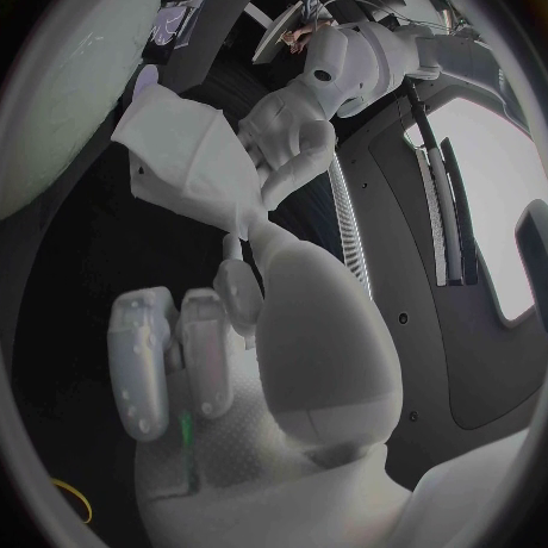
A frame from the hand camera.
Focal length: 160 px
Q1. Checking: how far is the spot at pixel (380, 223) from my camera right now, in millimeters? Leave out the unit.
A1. 1491

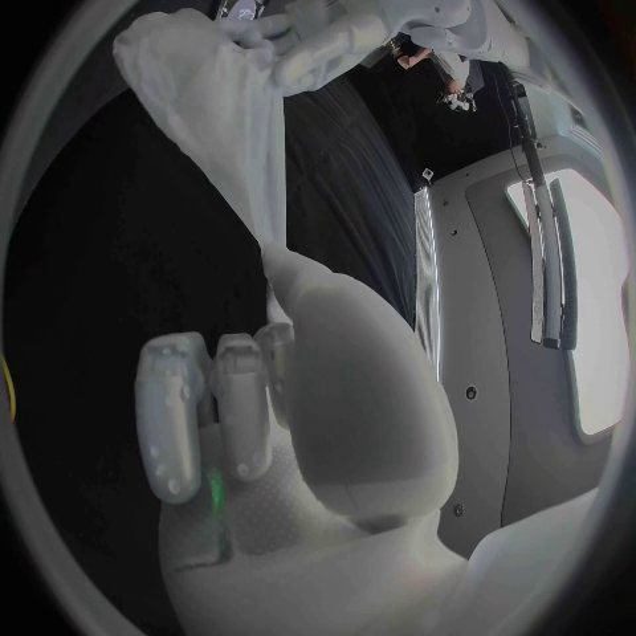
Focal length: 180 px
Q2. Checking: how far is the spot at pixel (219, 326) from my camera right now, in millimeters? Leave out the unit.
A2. 434

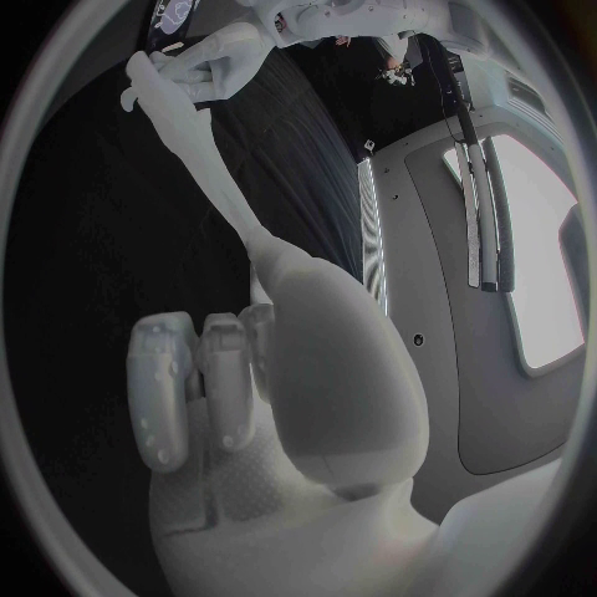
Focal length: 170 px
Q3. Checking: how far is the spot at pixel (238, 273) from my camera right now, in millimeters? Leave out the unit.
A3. 570

